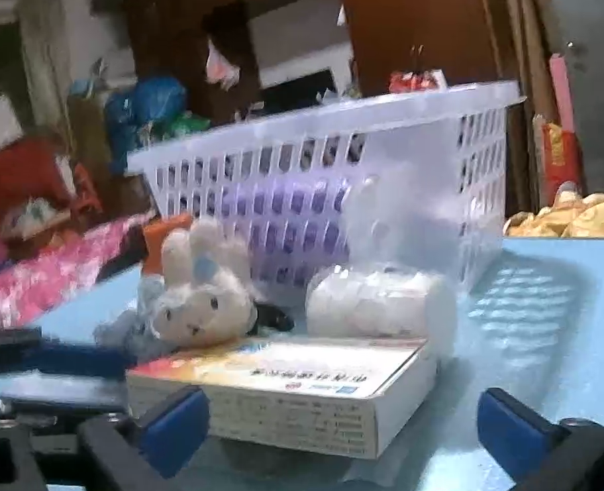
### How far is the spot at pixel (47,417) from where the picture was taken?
0.16 m

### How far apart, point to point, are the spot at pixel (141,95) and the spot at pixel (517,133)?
2.42 m

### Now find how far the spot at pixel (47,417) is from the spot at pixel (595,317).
0.28 m

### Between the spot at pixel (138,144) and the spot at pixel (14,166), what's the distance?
0.88 m

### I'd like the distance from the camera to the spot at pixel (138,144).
3.25 m

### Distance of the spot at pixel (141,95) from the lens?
3.19 m

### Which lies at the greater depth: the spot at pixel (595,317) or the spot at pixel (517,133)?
the spot at pixel (517,133)

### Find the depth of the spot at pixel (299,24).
3.22 m

